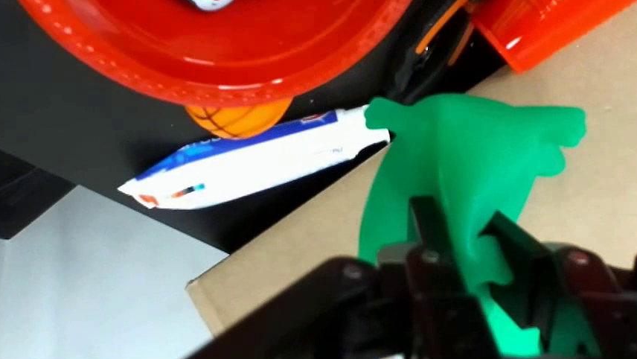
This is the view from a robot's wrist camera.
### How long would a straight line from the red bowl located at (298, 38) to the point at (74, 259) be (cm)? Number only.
113.4

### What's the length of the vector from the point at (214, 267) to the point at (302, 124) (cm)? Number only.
13.3

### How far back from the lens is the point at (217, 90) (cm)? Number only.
25.0

